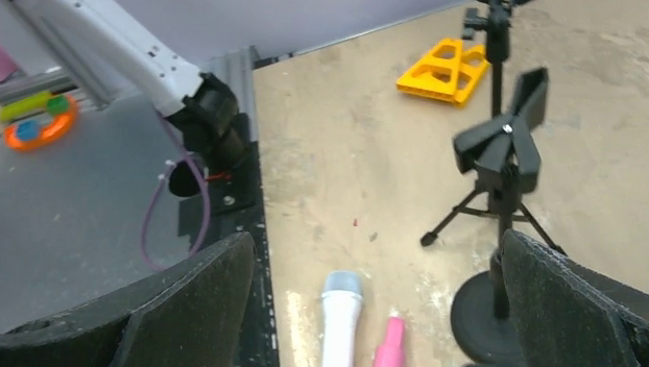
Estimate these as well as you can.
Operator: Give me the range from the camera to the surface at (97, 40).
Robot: 54.8 centimeters.
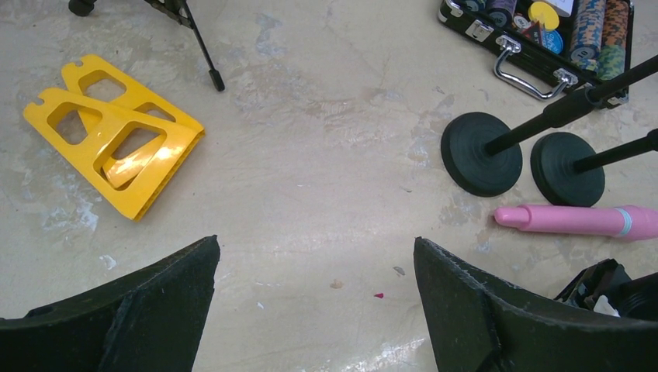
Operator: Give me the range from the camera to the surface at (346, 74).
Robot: 40.2 centimeters.
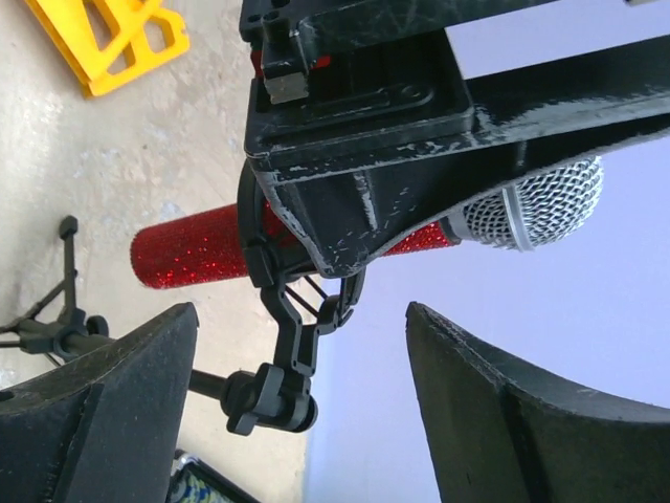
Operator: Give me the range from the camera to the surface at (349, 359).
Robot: 68.3 centimeters.
